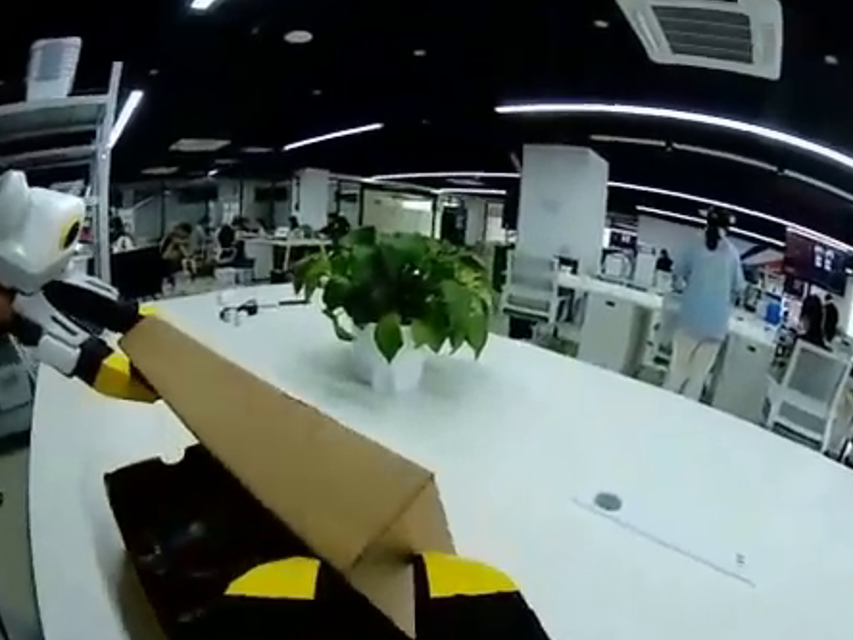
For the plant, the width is 20.1 cm.
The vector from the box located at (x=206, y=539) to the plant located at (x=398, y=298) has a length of 46.9 cm.
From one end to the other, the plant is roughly 36.9 cm.
